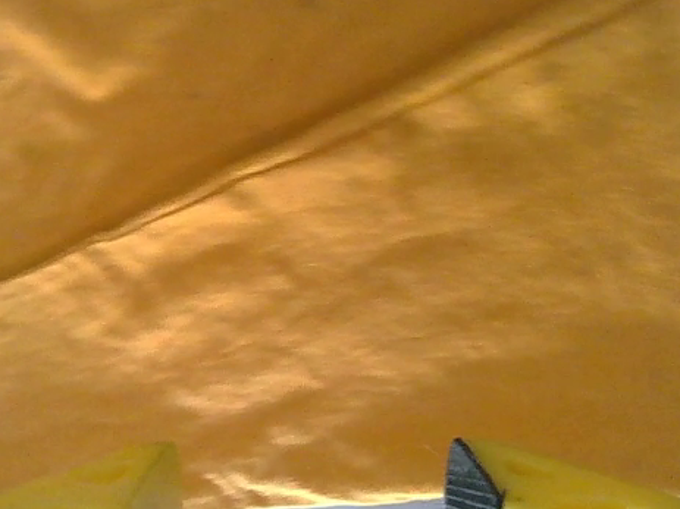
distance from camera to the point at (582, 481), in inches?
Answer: 2.9 in
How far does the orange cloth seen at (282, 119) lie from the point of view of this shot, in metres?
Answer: 0.140 m
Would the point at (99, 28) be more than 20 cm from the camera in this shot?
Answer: no
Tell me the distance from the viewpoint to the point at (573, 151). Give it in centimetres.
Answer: 12.4 cm
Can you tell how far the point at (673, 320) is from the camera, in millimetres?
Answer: 134 mm
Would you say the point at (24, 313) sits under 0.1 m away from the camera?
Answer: no
